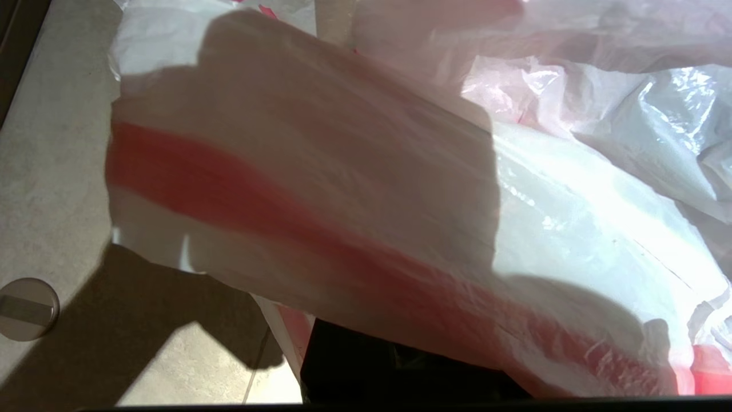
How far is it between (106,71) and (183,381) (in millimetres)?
321

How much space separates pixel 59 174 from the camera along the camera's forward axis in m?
0.37

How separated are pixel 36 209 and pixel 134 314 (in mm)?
143

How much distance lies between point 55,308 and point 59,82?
0.22m

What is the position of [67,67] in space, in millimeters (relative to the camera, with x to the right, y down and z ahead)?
(-298, -142, 372)

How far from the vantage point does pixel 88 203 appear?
1.213 feet

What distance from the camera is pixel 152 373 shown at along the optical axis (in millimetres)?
359

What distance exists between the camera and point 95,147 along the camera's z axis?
372 mm

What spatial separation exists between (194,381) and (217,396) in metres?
0.03

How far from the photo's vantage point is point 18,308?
359 mm

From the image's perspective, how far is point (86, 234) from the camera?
0.37 meters

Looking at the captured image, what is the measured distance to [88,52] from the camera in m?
0.37

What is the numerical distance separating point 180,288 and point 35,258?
14.4cm

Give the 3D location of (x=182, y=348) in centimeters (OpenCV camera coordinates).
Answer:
(-17.8, 13.5, 36.1)

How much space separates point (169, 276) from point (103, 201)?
4.02 inches

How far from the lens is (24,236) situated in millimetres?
364

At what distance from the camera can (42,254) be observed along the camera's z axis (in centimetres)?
36.4

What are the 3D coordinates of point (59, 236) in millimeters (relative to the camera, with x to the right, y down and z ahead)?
(-301, 26, 366)
